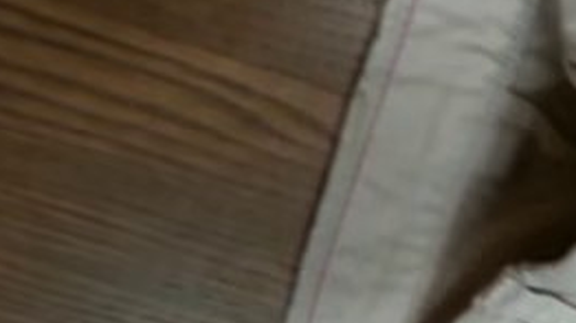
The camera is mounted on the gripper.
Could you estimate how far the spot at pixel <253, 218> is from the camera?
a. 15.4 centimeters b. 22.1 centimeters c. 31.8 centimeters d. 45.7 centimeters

b

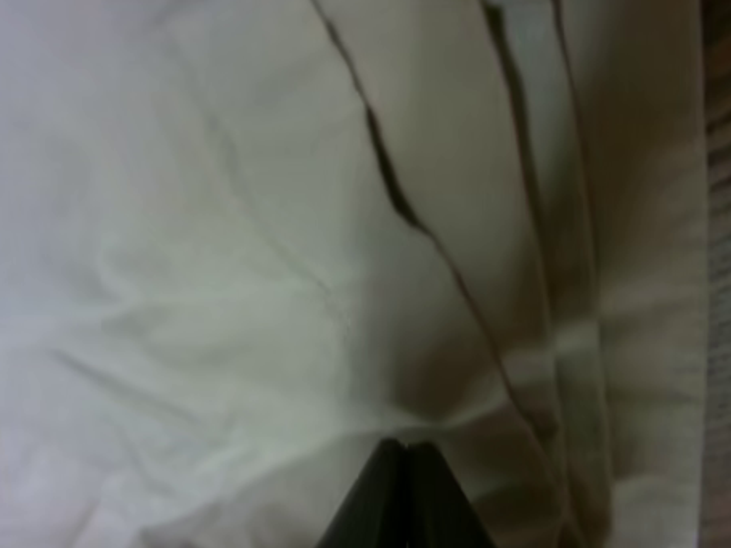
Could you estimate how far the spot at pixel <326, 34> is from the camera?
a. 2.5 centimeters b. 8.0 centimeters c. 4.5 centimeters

b

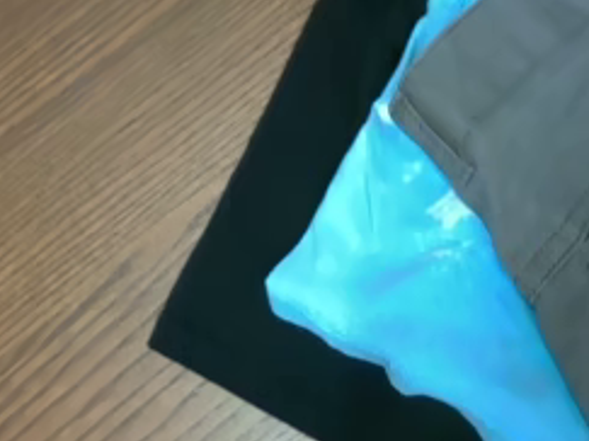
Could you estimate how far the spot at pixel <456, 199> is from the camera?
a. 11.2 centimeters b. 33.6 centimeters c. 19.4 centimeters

b

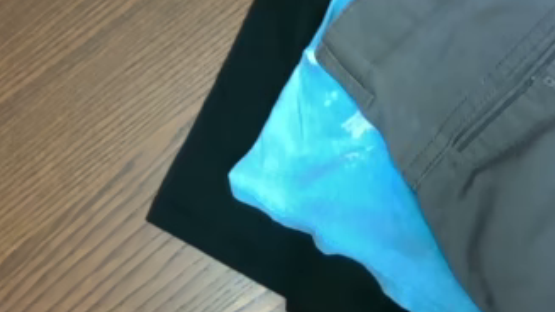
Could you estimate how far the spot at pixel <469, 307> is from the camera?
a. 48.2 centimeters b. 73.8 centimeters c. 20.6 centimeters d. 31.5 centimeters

d

